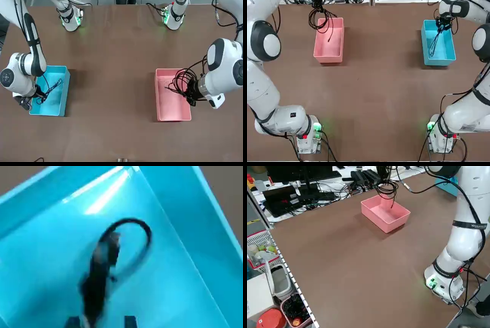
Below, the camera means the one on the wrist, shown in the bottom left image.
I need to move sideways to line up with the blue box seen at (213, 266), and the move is 4 in to the right.
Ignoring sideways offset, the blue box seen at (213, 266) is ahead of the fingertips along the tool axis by 3 in.
